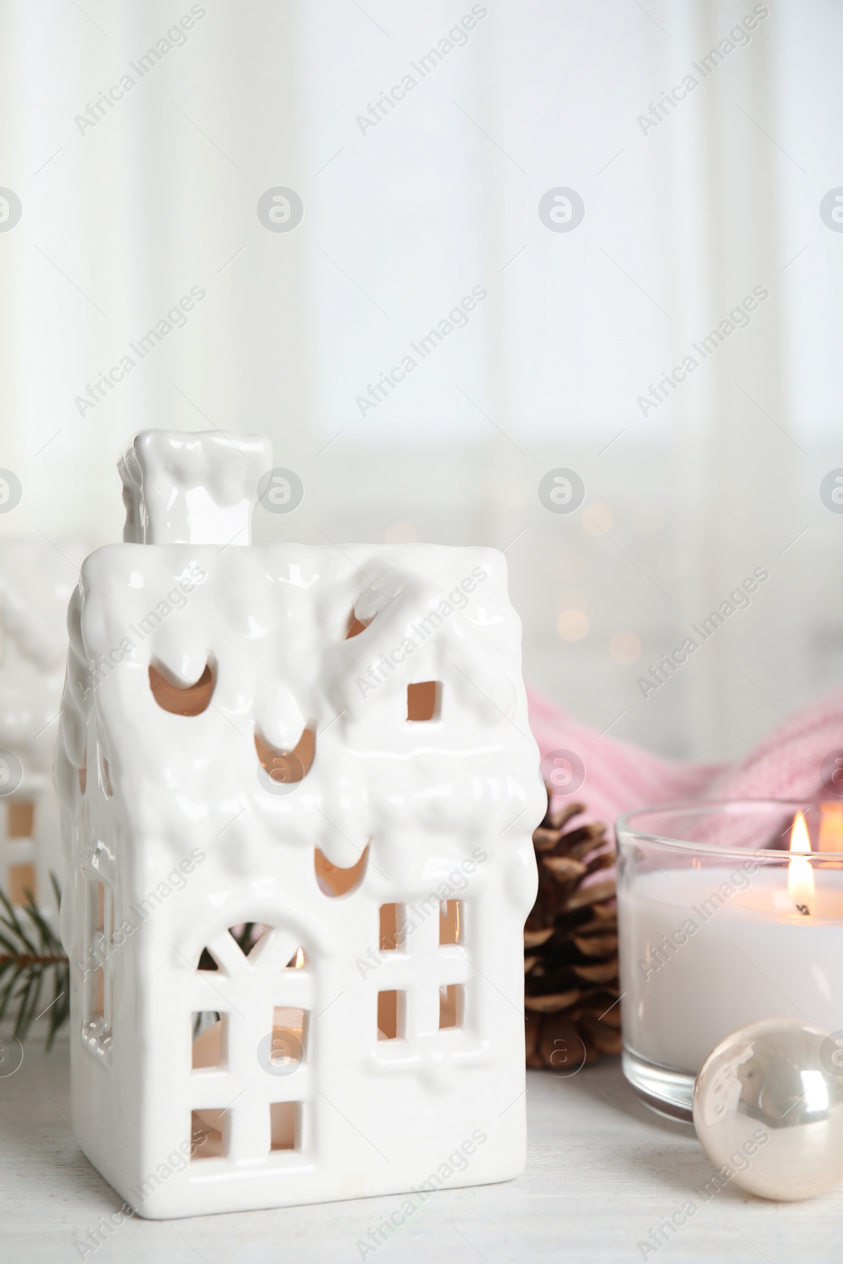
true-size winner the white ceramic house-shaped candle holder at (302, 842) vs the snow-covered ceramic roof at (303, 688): The white ceramic house-shaped candle holder.
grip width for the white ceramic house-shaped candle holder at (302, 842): 95 millimeters.
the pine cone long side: 67 millimeters.
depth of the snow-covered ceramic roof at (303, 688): 355 millimeters.
